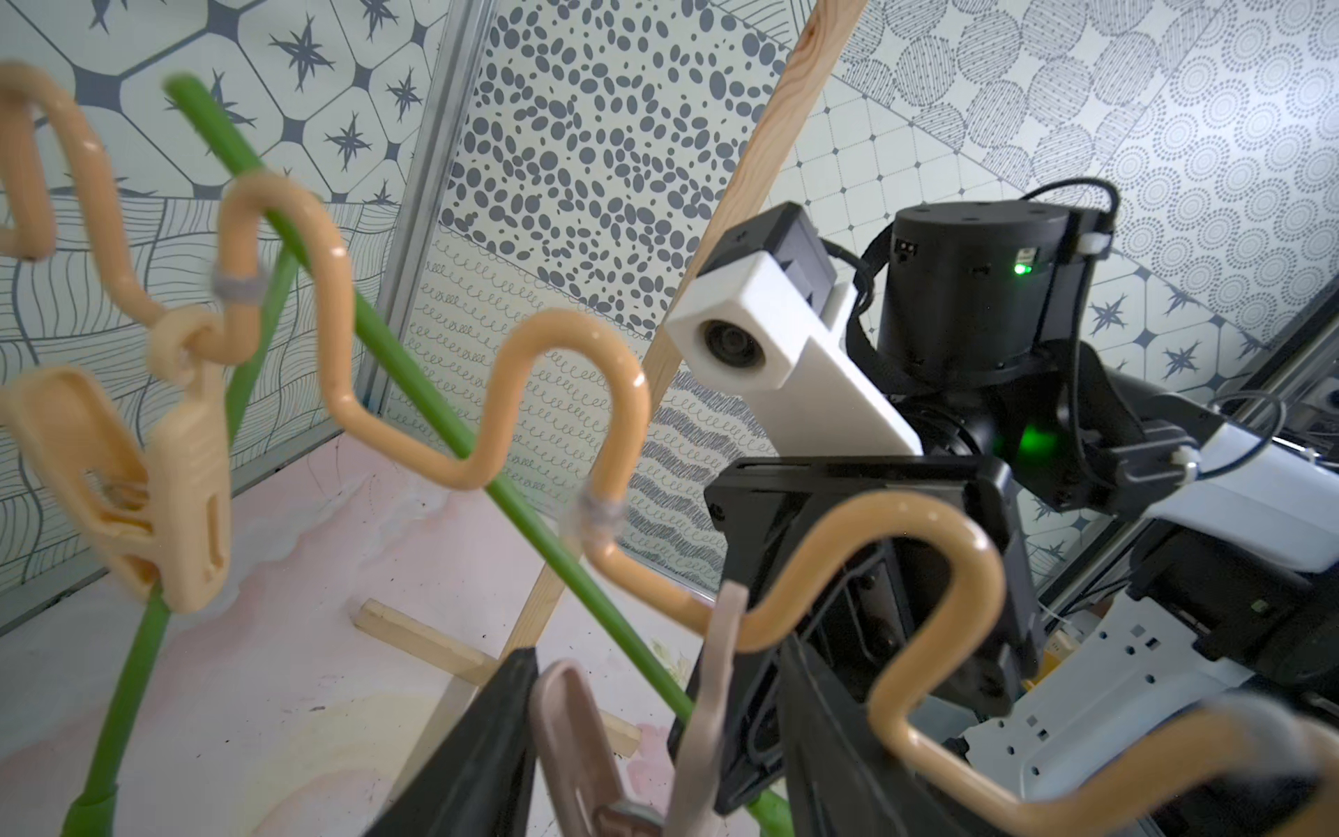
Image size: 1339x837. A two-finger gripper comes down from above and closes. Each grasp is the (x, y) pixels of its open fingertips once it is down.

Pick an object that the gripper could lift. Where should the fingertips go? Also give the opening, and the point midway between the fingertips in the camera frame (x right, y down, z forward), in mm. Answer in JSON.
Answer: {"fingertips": [[373, 658], [404, 608]], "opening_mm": 51, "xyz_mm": [-239, 186, 416]}

